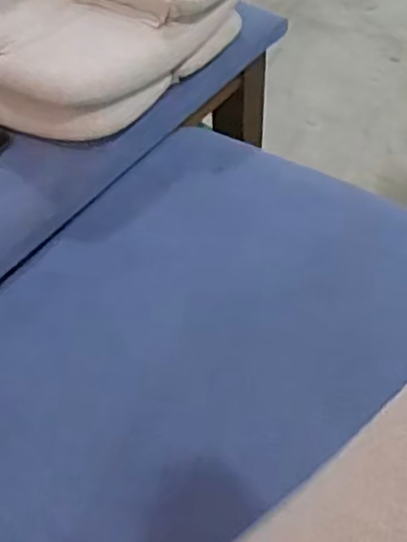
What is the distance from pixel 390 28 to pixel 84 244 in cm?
201.2

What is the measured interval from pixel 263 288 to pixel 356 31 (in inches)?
74.84

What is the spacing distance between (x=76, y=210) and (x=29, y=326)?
7.30 inches

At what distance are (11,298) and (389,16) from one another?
2.153 meters

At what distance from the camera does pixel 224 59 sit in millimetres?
1146

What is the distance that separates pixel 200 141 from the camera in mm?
1064

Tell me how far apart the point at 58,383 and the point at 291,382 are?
0.894 feet

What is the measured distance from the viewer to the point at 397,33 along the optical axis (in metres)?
2.509

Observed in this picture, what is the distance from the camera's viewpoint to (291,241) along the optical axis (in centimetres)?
94.3

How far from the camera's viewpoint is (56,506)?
2.475ft

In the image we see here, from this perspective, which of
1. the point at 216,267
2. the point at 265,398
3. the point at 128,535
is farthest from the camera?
the point at 216,267

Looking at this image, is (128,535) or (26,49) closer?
(128,535)

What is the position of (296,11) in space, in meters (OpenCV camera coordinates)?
(0.359, -1.001, 2.527)

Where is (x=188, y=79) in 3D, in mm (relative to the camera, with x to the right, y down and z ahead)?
(-24, -315, 1088)

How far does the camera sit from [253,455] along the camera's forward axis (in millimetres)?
771

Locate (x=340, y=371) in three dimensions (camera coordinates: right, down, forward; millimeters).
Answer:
(163, 116, 824)

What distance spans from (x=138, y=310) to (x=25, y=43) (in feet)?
1.473

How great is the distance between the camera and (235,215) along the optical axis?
0.974 m

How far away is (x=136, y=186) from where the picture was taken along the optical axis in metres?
0.996

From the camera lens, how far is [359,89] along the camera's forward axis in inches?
91.02

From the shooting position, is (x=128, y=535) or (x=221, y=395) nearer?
(x=128, y=535)

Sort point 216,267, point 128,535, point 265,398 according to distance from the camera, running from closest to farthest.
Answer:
point 128,535
point 265,398
point 216,267

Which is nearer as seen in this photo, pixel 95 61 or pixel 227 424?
pixel 227 424
